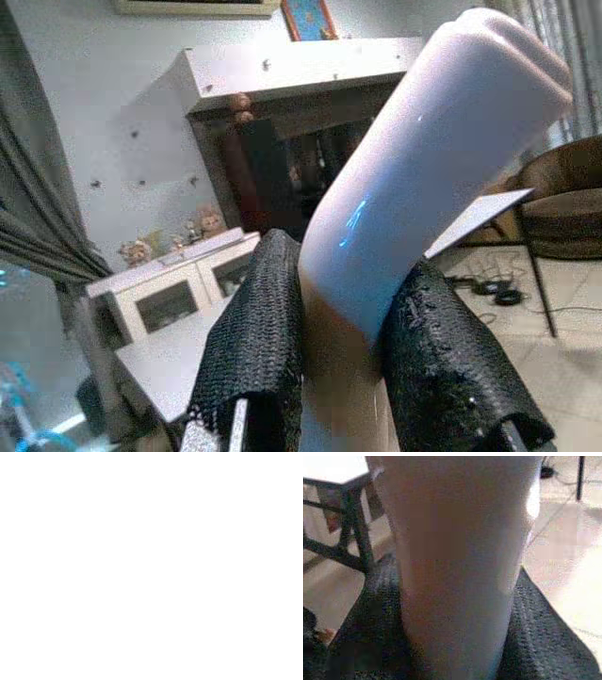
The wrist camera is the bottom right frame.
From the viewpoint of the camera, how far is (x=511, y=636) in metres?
0.070

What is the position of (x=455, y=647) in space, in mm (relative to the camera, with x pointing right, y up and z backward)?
(0, -13, -61)

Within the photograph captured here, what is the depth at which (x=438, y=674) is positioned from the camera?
0.065m

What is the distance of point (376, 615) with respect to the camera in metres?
0.066

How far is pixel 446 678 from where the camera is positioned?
0.215 ft

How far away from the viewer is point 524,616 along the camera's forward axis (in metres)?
0.072

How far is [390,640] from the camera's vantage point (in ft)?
0.207

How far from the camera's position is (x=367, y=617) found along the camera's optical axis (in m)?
0.065

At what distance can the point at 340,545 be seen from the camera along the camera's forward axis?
83.9 cm

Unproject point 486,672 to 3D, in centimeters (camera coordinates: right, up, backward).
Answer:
(0.6, -1.9, -6.8)

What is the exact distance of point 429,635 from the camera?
0.061m
